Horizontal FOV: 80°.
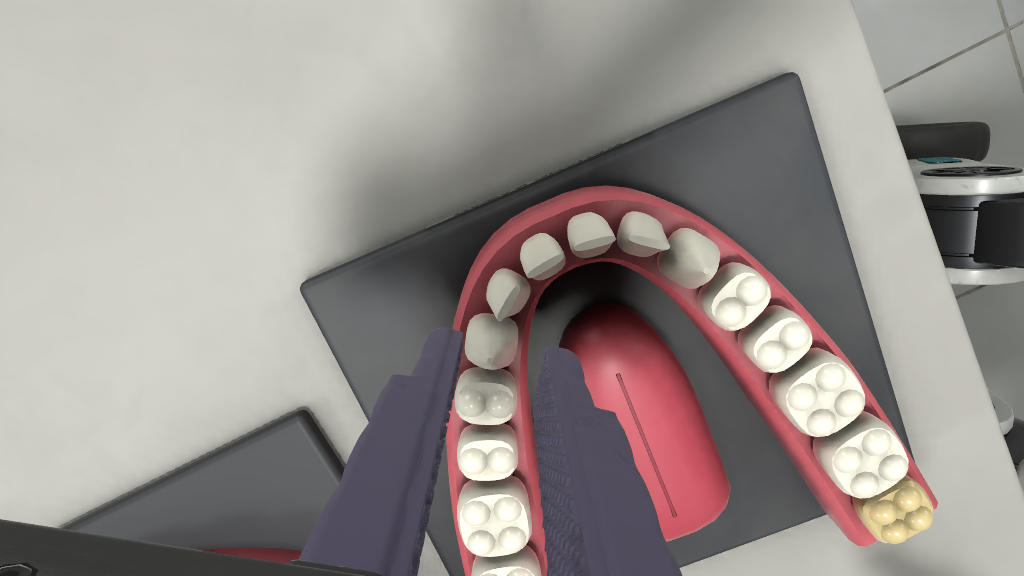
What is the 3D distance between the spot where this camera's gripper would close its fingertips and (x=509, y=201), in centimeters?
9.7

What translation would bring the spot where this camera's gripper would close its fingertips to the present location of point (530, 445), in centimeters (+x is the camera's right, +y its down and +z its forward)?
(1.3, 4.1, 6.3)

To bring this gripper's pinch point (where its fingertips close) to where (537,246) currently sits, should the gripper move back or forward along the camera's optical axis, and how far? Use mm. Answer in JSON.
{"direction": "forward", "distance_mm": 23}

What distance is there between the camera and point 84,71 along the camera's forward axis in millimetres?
273

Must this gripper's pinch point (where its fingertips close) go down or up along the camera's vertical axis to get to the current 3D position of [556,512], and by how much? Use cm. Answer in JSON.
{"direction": "down", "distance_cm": 2.0}

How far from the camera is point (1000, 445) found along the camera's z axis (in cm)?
31.9

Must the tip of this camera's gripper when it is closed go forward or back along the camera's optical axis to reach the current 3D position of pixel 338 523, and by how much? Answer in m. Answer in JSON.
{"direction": "back", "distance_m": 0.109}

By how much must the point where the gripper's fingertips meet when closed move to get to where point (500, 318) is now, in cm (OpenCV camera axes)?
(0.0, -1.7, 1.9)

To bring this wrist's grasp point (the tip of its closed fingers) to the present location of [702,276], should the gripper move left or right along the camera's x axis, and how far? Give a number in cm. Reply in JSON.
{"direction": "right", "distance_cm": 7.2}

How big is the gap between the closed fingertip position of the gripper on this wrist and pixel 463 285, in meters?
0.086

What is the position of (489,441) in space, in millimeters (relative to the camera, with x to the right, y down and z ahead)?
(-9, 62, 246)

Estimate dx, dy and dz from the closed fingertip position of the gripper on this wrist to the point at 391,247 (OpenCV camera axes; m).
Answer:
(-0.051, -0.047, 0.075)

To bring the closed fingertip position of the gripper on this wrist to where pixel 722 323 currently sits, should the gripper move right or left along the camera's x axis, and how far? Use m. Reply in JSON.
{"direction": "right", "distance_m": 0.085}

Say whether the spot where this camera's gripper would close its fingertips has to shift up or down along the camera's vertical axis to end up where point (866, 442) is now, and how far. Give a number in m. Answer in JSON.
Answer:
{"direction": "down", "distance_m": 0.034}

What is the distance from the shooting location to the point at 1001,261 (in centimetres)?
59.0

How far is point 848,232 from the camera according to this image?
0.958ft

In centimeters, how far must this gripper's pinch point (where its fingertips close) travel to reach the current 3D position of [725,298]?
9.3

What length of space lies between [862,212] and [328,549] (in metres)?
0.287

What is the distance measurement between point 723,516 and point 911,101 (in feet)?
3.296

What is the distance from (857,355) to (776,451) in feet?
0.199
